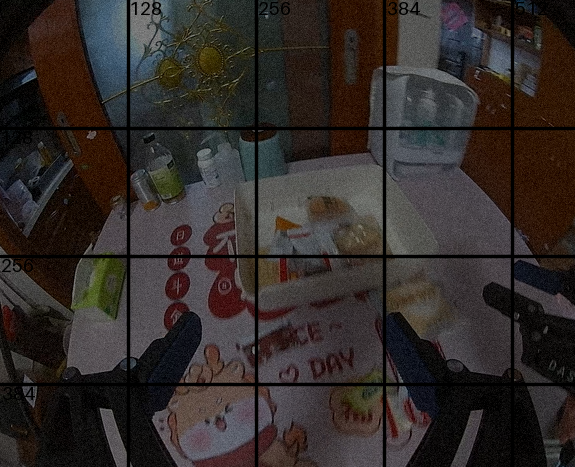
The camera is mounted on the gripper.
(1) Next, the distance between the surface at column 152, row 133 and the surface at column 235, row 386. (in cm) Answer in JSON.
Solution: {"result_cm": 54.9}
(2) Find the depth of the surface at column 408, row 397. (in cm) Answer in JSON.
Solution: {"result_cm": 24.7}
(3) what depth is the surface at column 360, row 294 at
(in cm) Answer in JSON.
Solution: {"result_cm": 38.0}
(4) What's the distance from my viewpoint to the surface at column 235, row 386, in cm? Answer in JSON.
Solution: {"result_cm": 29.2}
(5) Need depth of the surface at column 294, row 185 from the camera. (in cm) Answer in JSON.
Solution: {"result_cm": 48.7}
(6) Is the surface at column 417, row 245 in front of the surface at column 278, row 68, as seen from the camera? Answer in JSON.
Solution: {"result": true}
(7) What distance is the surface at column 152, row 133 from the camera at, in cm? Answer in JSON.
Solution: {"result_cm": 46.7}
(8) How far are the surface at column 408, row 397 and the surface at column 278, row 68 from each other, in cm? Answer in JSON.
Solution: {"result_cm": 71.7}
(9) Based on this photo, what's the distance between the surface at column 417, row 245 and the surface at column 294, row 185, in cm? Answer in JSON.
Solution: {"result_cm": 26.8}
